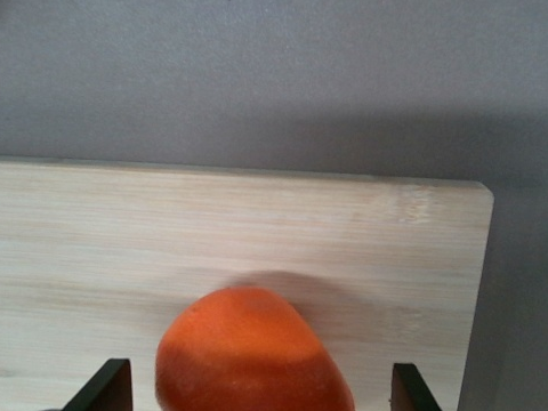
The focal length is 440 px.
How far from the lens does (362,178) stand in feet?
0.603

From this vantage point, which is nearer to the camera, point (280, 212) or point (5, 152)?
point (280, 212)

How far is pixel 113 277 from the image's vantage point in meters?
0.203

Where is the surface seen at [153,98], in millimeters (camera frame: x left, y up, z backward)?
(52, 46, -193)

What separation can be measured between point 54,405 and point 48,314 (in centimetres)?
5.3

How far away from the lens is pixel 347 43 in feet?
0.585

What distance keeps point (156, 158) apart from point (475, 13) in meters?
0.144

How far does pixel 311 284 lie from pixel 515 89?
0.380ft

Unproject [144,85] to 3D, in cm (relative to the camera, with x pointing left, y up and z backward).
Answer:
(5.5, 5.1, -19.2)

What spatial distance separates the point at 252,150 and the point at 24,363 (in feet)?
0.515

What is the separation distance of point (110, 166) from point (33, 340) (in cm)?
9.8

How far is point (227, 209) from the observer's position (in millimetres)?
188

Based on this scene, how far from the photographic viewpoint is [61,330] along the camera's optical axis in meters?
0.213

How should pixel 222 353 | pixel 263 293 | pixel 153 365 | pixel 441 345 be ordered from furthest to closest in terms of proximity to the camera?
pixel 153 365
pixel 441 345
pixel 263 293
pixel 222 353

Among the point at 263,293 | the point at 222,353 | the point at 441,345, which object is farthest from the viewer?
the point at 441,345

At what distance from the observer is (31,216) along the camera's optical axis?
200mm

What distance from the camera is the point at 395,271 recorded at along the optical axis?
0.608 feet

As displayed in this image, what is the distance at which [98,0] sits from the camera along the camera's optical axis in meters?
0.186

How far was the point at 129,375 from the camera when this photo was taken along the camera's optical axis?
15.1 centimetres

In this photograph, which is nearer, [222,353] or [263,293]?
[222,353]

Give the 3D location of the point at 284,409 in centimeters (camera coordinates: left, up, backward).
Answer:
(-0.3, -6.3, -13.4)

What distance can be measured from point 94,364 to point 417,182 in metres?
0.175
